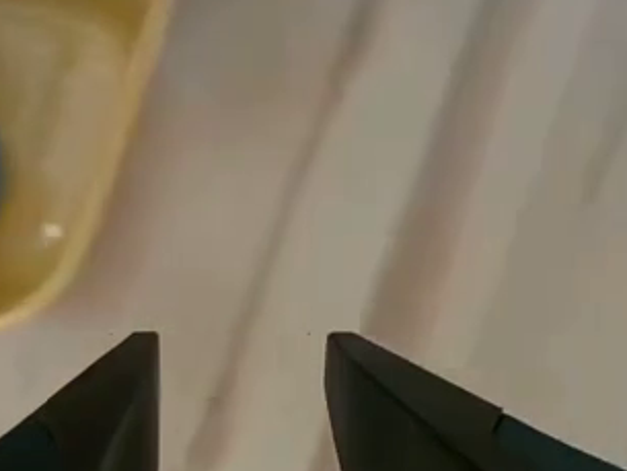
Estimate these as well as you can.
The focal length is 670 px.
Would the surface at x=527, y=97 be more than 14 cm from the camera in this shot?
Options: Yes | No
Yes
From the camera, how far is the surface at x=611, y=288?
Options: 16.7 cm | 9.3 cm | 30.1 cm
30.1 cm
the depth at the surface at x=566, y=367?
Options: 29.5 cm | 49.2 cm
29.5 cm
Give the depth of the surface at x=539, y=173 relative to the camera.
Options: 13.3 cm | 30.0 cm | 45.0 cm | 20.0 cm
30.0 cm
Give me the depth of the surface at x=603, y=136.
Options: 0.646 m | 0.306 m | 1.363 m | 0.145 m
0.306 m
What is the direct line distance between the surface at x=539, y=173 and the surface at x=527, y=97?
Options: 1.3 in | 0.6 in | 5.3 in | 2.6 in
1.3 in
